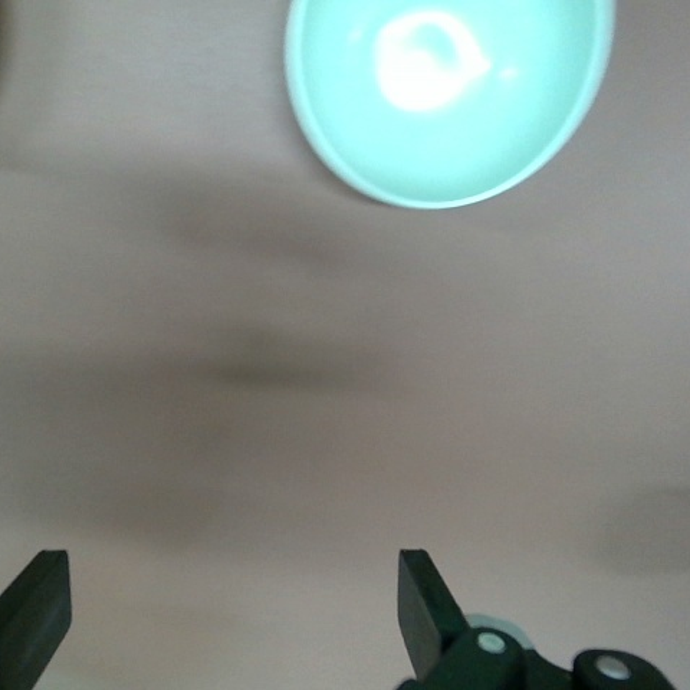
Q1. would 7 cm of forward travel leave the gripper short of the pale green bowl @ x=433, y=104
True or false?
A1. true

Q2. Find the left/right offset of the pale green bowl @ x=433, y=104 relative to the tips of the gripper. Answer in cm.
A2. right 9 cm

Q3. The pale green bowl @ x=433, y=104 - up or down from the gripper's centerline in the wrist image?
A3. up

